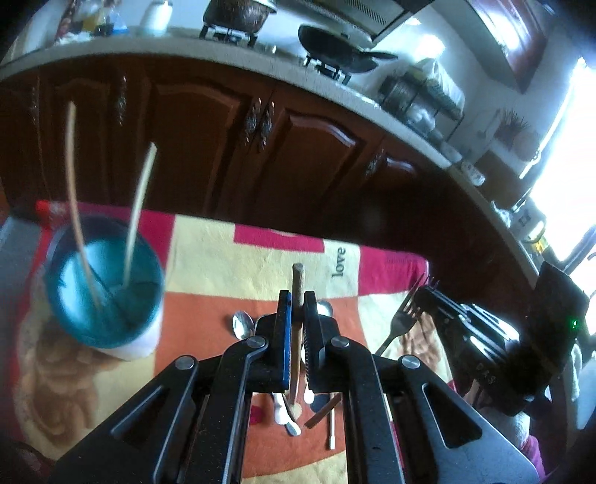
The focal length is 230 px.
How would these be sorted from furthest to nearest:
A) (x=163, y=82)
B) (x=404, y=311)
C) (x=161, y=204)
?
(x=161, y=204)
(x=163, y=82)
(x=404, y=311)

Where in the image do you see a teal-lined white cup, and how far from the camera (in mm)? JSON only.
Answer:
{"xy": [106, 294], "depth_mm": 170}

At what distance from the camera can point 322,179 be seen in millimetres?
780

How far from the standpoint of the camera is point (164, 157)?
0.587m

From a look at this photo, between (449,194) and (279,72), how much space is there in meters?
0.809

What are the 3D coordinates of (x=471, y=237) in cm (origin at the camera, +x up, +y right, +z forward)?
(2.4, 68.6, 69.8)

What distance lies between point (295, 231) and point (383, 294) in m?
0.563

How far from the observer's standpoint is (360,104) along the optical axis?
22.07 inches

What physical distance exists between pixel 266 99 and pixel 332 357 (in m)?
0.634

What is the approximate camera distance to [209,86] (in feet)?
1.525

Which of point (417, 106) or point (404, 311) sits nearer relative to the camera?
point (404, 311)

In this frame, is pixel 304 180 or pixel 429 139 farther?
pixel 429 139

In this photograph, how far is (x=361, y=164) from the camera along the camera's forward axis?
2.478 ft

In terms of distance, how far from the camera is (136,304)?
0.170 metres

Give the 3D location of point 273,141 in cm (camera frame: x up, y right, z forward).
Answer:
(30.6, -6.2, 63.8)

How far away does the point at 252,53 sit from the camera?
40.9cm

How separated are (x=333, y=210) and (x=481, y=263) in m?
0.632

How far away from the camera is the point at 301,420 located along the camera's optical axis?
0.794 ft
